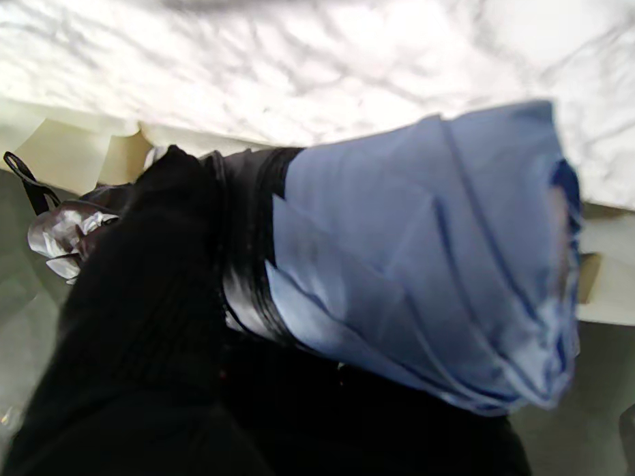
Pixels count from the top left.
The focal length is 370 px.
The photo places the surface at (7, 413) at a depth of 733 mm.
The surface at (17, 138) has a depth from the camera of 815 mm.
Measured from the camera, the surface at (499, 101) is 250 mm away.
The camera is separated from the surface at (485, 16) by 176 mm.
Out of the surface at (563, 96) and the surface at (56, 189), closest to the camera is the surface at (563, 96).
